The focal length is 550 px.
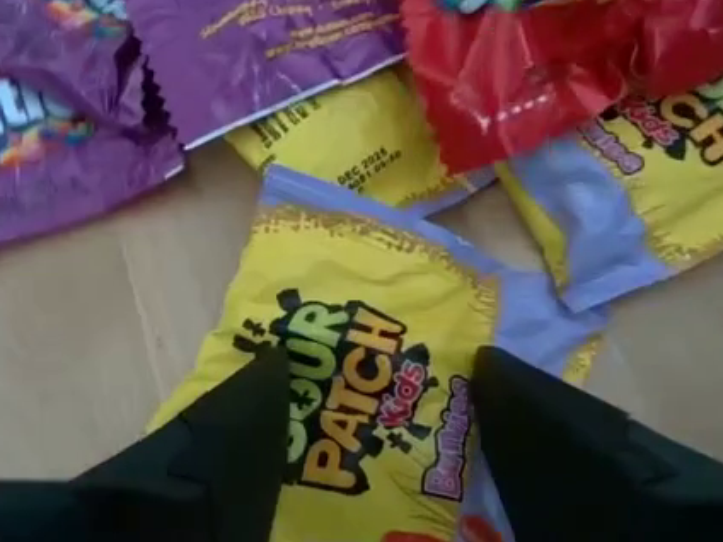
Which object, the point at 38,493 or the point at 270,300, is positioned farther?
the point at 270,300

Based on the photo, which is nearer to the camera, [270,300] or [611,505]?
[611,505]

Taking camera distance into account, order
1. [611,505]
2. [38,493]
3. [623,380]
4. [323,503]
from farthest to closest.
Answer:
[623,380]
[323,503]
[611,505]
[38,493]

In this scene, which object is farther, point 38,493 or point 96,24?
point 96,24

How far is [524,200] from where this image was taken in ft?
0.407

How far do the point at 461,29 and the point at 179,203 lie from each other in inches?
2.99

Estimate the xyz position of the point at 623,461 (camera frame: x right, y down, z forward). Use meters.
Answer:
(0.030, 0.022, 0.065)

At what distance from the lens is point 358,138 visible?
0.122m

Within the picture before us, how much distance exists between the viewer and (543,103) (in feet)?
0.381

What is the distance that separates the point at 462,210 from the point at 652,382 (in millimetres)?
54

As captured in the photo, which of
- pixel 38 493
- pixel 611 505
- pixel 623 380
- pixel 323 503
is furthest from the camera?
pixel 623 380

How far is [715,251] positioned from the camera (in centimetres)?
12.1

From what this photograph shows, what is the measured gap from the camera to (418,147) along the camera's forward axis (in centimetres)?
12.6

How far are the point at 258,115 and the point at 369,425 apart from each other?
6.9 cm

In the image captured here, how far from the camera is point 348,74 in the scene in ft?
0.400

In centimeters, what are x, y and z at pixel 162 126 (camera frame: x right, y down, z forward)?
(-4.8, -3.5, 13.1)

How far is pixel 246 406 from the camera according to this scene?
0.249 ft

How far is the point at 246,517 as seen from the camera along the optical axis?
0.070 m

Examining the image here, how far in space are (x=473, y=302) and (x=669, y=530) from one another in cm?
6.2

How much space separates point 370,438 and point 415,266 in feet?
0.114

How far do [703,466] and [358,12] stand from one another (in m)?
0.110

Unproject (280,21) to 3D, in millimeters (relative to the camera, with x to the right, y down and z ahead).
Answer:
(-19, -57, 124)

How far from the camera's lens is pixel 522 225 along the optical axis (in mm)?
127
